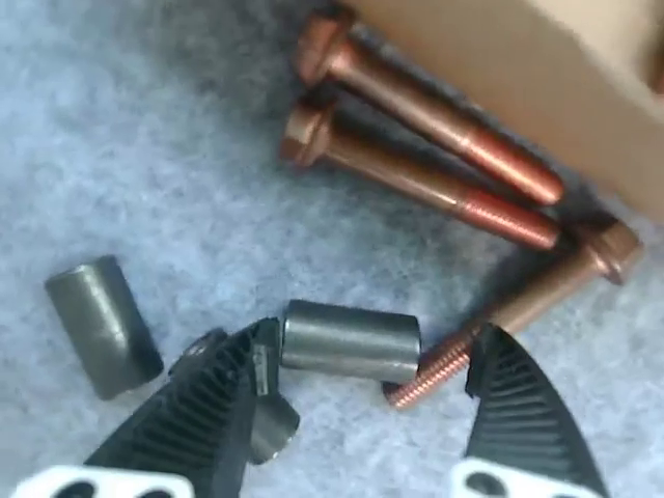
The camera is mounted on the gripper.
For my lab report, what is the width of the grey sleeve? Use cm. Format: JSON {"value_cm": 1.6}
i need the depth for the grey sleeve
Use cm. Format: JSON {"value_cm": 11.0}
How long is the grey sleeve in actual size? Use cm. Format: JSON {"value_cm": 3.3}
